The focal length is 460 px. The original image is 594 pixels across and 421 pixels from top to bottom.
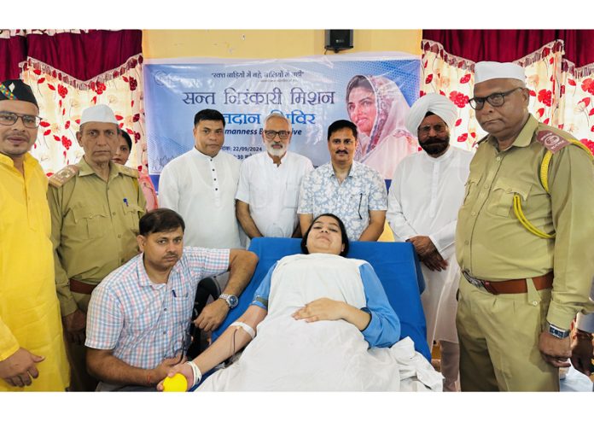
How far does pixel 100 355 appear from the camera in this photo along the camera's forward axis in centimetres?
217

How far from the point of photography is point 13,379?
1932 mm

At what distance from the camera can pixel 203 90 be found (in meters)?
4.25

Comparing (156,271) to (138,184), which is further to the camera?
(138,184)

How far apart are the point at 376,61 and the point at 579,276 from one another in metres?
2.76

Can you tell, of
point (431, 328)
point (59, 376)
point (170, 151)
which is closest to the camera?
point (59, 376)

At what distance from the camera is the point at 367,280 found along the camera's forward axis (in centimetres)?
235

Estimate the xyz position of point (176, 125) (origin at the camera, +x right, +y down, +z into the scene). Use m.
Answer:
(-1.13, -0.80, 4.31)

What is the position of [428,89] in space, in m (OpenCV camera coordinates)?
(1.22, -1.12, 4.23)

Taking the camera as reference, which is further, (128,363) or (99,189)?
(99,189)

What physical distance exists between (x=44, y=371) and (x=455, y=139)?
3701 mm

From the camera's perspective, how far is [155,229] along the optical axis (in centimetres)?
227

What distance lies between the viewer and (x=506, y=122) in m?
2.11

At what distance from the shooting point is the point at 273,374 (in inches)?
73.9

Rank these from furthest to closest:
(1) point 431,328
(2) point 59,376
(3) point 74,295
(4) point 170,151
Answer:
1. (4) point 170,151
2. (1) point 431,328
3. (3) point 74,295
4. (2) point 59,376

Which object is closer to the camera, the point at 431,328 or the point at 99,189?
the point at 99,189

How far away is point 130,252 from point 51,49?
2809 mm

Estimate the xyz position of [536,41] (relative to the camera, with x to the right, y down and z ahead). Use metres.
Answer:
(2.13, -1.51, 4.09)

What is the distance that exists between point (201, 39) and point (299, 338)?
3204mm

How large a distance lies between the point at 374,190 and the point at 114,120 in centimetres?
176

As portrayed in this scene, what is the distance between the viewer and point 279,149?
3512 mm

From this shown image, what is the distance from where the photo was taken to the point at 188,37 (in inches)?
167
